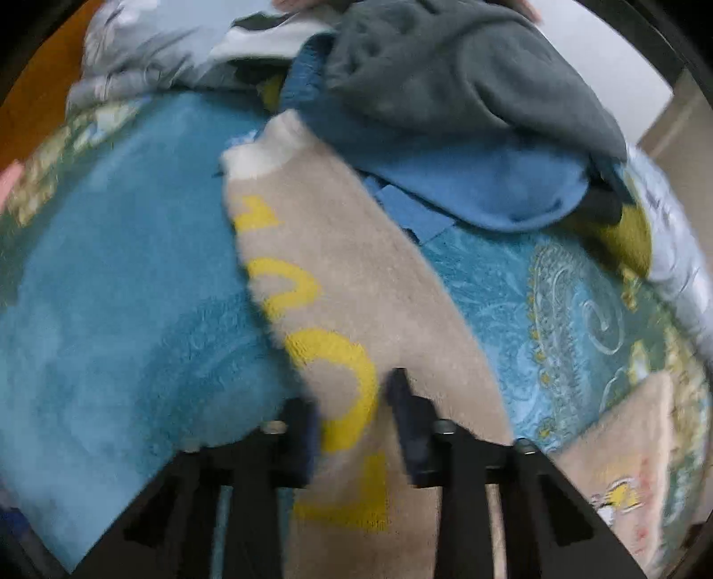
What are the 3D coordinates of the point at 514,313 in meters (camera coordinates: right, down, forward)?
(0.115, 0.005, 0.175)

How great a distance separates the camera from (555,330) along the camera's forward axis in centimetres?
17.3

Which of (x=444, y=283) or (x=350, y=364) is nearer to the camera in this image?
(x=350, y=364)

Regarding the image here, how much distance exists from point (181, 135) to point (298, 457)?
1.143 feet

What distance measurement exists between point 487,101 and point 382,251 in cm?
13.8

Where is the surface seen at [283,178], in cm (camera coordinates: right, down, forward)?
(-5.4, -9.6, 18.6)

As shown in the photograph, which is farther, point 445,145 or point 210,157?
point 210,157

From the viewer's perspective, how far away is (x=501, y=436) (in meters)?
0.123

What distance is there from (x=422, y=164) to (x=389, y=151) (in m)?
0.028

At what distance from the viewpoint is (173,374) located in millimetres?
138

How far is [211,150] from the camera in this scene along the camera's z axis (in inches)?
8.63

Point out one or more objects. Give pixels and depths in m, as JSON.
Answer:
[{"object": "blue bedspread", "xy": [133, 276], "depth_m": 0.160}]

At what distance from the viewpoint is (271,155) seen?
0.629 feet

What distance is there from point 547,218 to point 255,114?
32.3cm

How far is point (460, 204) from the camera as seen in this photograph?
192mm

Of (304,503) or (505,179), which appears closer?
(304,503)

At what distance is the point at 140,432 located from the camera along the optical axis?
4.70 inches

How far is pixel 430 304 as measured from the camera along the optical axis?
0.148 m
